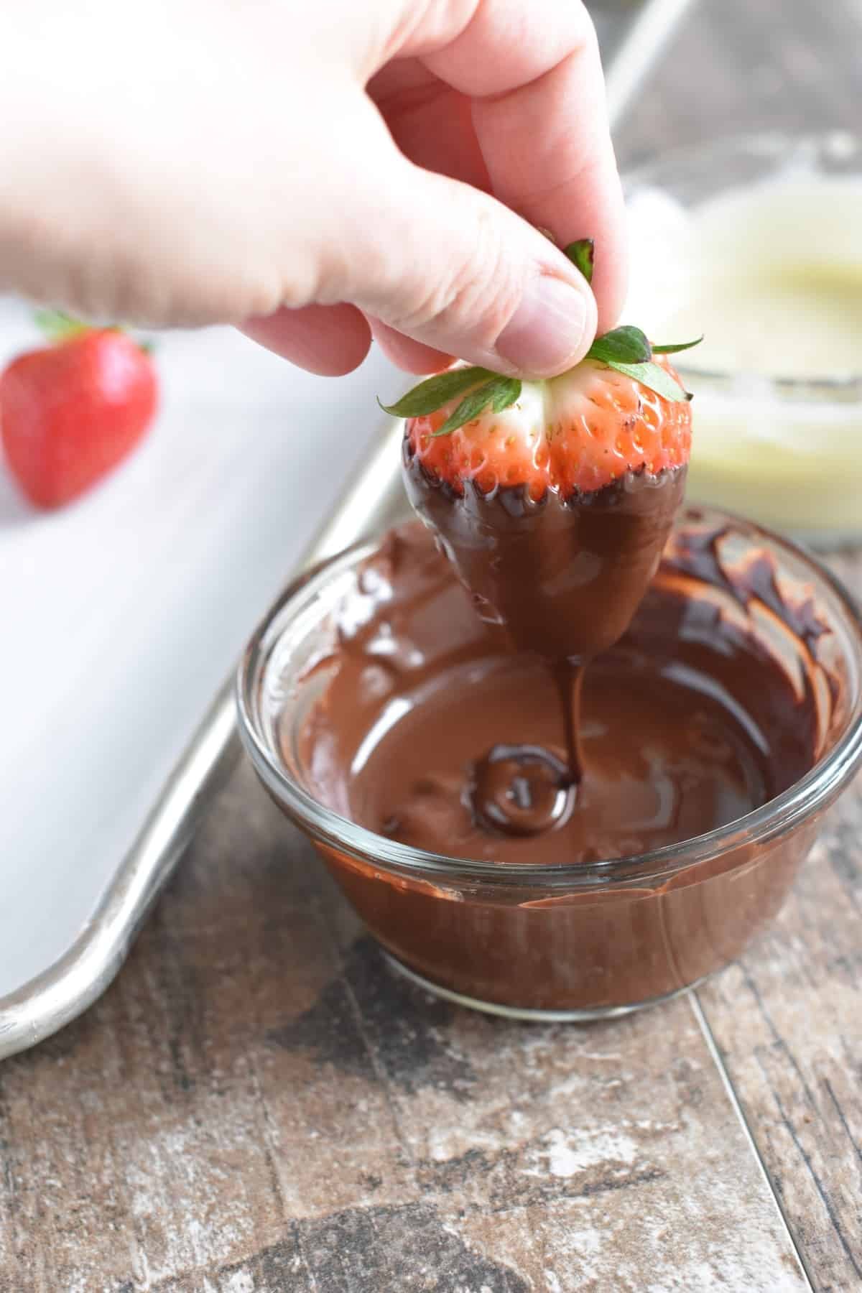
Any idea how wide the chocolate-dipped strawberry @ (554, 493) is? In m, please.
0.041 metres
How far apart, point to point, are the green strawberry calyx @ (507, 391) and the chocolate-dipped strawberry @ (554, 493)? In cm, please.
1.7 centimetres
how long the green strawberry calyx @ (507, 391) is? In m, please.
0.049 metres
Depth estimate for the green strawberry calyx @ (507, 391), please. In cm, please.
32.8 centimetres
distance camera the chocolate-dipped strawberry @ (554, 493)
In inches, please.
13.0 inches
